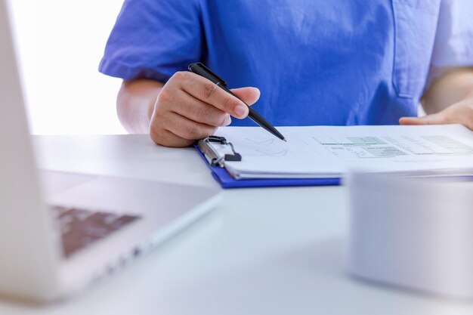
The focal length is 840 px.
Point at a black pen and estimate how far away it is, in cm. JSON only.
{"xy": [223, 85], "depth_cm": 101.7}
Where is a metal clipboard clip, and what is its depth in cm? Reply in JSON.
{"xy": [214, 154], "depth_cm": 91.3}
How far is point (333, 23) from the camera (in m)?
1.329
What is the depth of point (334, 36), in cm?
133.3
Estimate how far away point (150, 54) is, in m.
1.281
